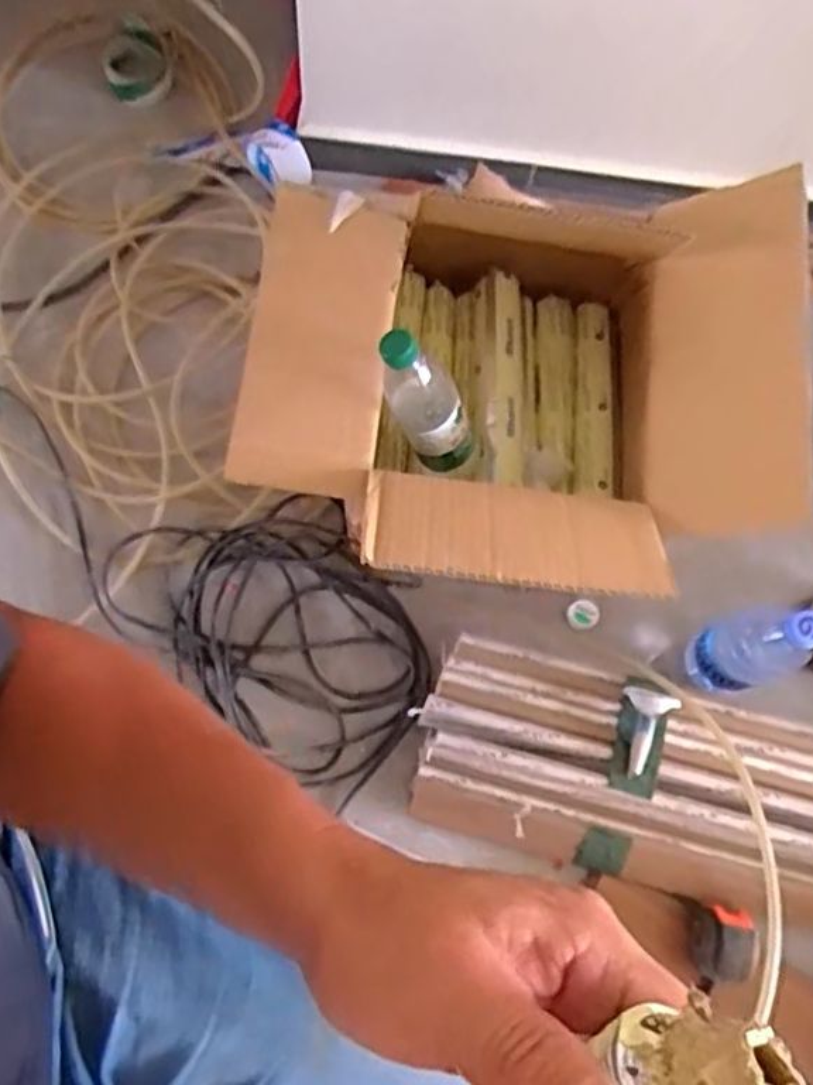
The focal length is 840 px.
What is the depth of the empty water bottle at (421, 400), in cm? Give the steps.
Endpoints: (388, 330), (459, 472)
Actual size ≈ 15.0 cm
Size in pixels = √((459 − 388)² + (472 − 330)²) = 159 px
Depth = focal length × actual size / size in pixels = 840 × 15.0 / 159 = 79.2 cm
